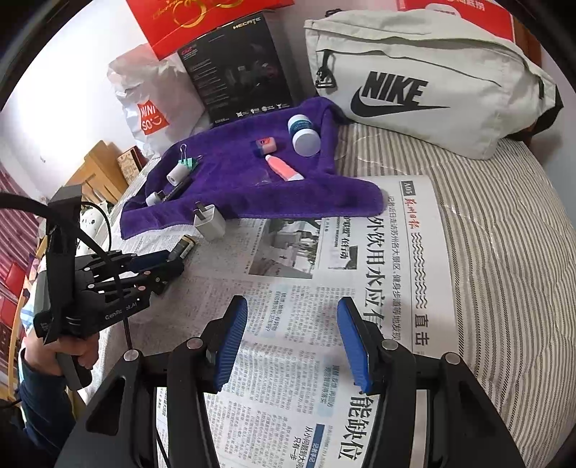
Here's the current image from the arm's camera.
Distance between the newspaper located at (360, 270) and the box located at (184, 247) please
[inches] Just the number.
7.5
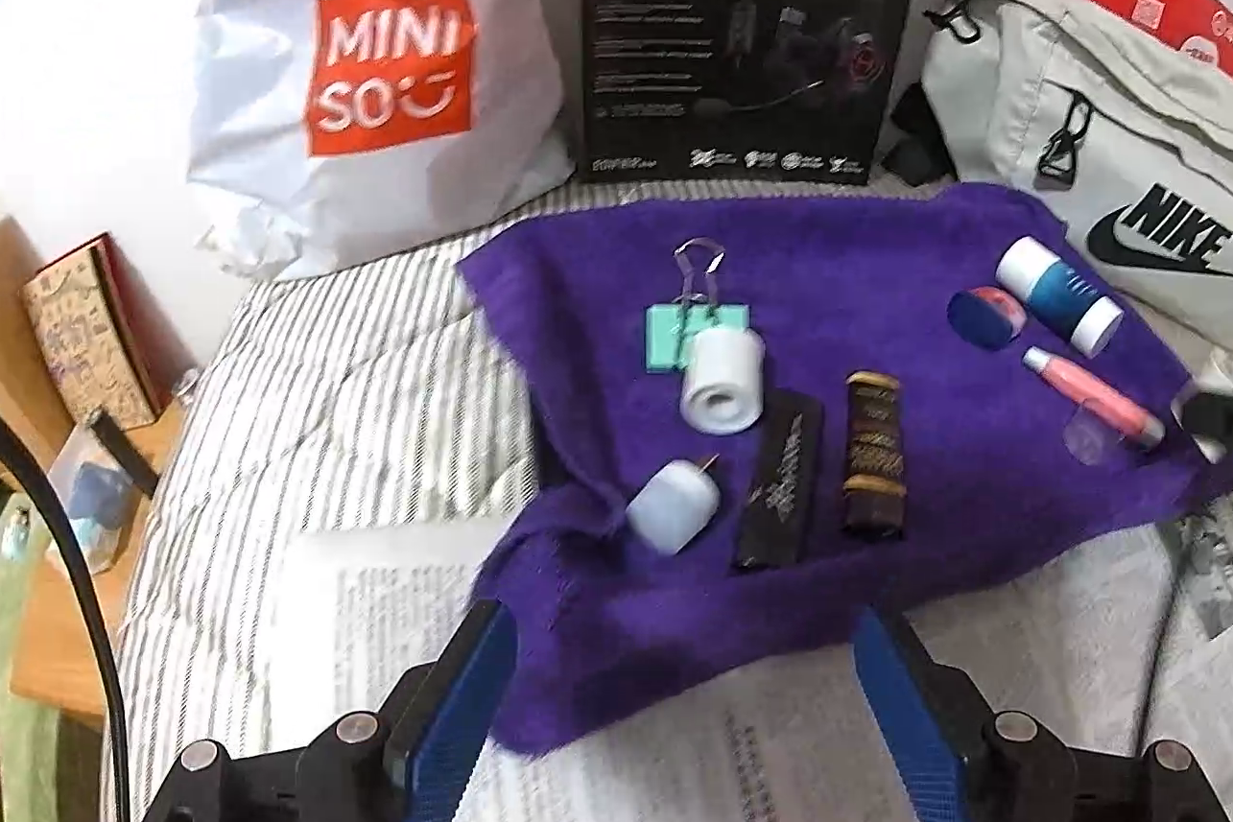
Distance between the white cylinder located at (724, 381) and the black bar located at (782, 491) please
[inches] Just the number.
1.8
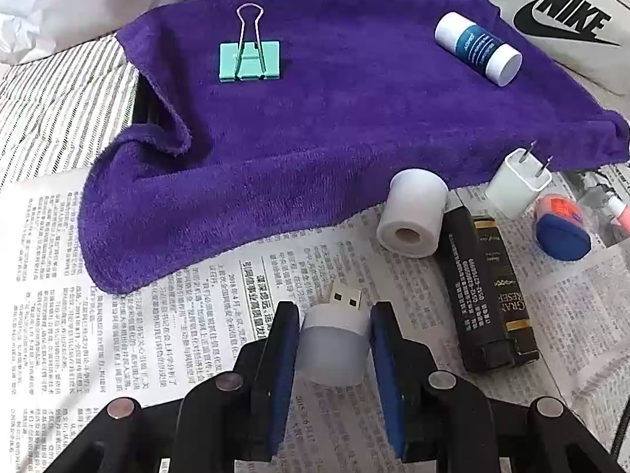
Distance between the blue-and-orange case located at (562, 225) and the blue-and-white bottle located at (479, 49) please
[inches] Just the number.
6.7
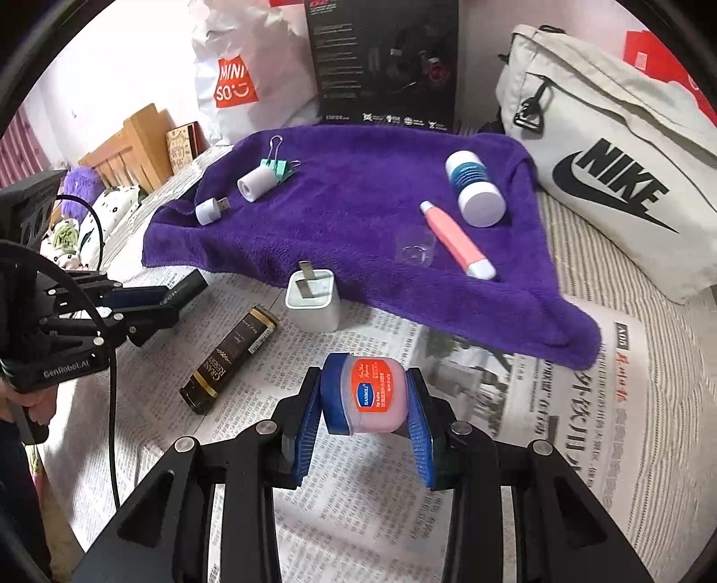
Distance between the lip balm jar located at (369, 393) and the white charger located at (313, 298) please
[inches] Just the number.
2.6
